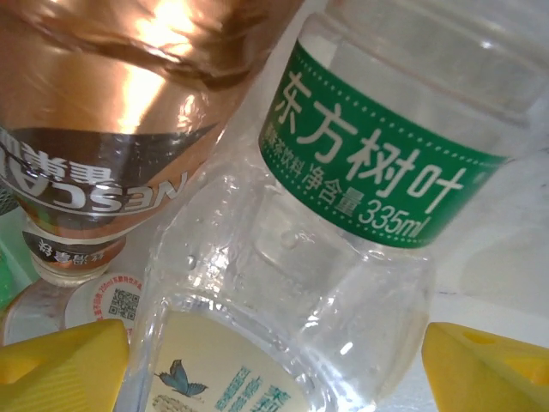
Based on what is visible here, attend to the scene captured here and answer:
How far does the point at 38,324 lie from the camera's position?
0.135 metres

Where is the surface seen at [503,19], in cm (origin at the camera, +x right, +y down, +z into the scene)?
(4.8, -4.0, 7.0)

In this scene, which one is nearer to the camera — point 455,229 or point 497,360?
point 497,360

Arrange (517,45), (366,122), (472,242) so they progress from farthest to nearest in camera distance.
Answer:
1. (472,242)
2. (517,45)
3. (366,122)

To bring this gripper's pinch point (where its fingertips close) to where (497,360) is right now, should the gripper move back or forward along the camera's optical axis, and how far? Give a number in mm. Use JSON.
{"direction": "back", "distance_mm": 24}

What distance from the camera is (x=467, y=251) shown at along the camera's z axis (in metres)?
0.096

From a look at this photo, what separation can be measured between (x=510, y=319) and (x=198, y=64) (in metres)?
0.110

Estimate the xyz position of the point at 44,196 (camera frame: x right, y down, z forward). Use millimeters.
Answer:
(-50, -3, 73)

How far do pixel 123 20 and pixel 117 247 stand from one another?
0.097 meters

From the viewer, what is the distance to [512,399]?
0.199 feet

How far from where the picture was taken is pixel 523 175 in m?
0.082

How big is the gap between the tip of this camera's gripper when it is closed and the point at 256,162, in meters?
0.054

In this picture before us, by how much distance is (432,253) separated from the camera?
0.329 feet

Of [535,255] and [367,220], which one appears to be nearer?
[367,220]

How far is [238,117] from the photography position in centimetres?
10.5

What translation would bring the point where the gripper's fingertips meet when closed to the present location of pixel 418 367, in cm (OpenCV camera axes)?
(5.2, 2.2, 3.0)

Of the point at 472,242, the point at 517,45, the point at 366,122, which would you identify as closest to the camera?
the point at 366,122

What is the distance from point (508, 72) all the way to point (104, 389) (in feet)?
0.391

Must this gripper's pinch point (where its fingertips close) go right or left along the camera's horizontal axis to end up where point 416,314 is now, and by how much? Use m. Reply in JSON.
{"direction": "right", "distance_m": 0.047}

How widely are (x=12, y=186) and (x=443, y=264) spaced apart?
0.374 feet

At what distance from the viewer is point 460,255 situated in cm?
9.7

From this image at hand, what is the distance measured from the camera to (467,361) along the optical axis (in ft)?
0.244

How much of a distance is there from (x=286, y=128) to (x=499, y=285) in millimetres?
81

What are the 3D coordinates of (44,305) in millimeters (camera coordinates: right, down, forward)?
(-95, 40, 137)

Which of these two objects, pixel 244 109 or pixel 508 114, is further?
pixel 244 109

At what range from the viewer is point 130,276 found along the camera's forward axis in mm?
137

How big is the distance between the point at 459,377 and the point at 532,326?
0.128 ft
